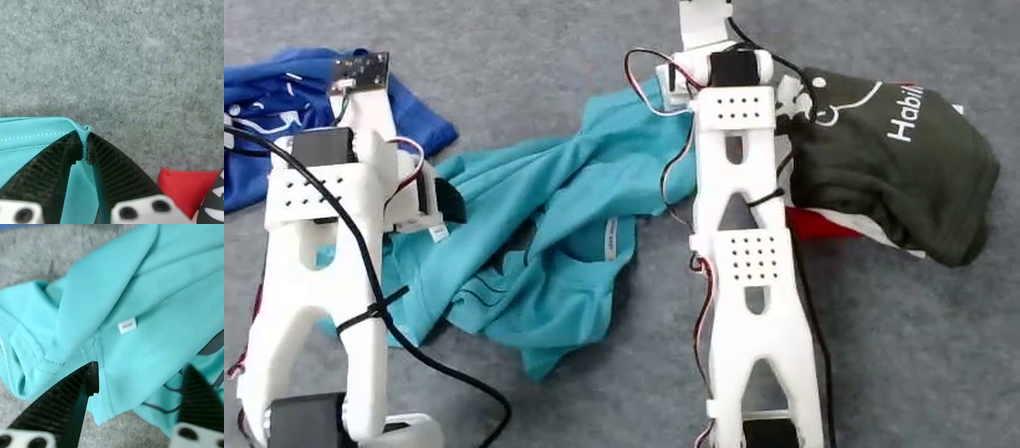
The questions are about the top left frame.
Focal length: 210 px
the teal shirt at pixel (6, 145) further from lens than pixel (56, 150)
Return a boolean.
true

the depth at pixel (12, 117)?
14.4 cm

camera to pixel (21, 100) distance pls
14.9 cm

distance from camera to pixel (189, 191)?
14.7 cm

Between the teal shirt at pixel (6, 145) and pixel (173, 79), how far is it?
12.9 cm

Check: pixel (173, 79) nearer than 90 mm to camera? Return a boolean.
false

